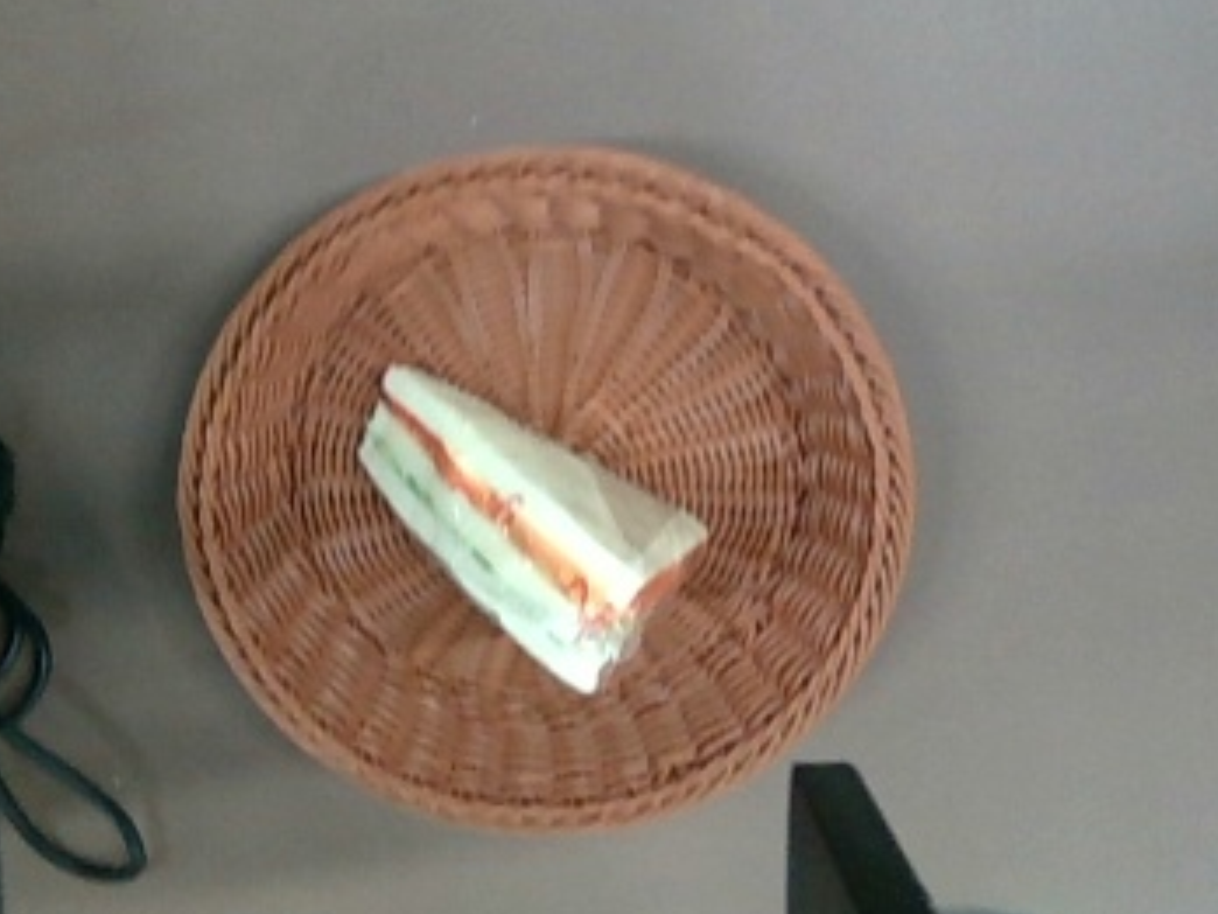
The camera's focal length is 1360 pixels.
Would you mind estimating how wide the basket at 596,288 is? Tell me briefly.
Looks like 29.1 cm.
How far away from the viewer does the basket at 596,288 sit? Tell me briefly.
I'd say 56.0 cm.
